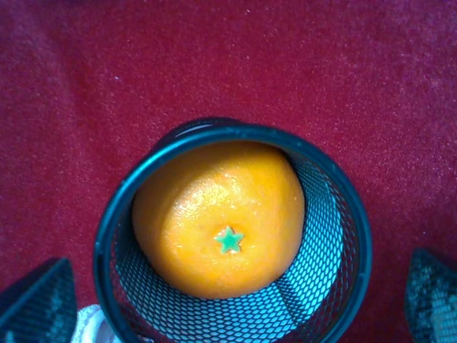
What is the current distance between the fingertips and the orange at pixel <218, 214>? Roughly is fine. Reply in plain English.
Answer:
Approximately 5 centimeters.
